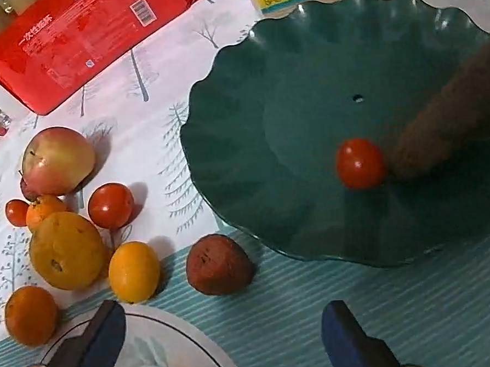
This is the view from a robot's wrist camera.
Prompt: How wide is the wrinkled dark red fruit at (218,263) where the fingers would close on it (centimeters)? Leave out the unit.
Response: 3.4

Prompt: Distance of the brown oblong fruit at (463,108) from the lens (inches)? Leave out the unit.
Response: 4.8

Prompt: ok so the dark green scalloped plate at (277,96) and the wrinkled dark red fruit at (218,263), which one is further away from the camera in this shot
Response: dark green scalloped plate

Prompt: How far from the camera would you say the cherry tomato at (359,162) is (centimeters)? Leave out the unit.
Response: 15.5

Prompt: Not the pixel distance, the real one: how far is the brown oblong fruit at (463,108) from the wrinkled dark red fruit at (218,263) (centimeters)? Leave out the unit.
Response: 14.4

